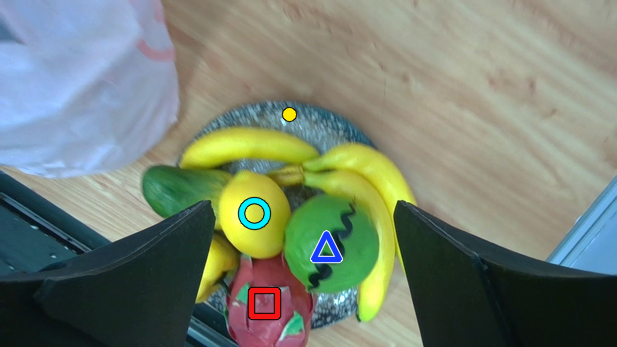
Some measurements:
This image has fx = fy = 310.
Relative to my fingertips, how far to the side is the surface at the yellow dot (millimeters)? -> 17 left
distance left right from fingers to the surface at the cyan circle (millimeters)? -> 43 left
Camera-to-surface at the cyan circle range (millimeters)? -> 272
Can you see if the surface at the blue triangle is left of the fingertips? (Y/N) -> N
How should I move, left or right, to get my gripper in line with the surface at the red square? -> left
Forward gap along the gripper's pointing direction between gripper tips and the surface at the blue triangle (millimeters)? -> 23
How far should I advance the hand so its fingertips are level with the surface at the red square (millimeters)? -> 8
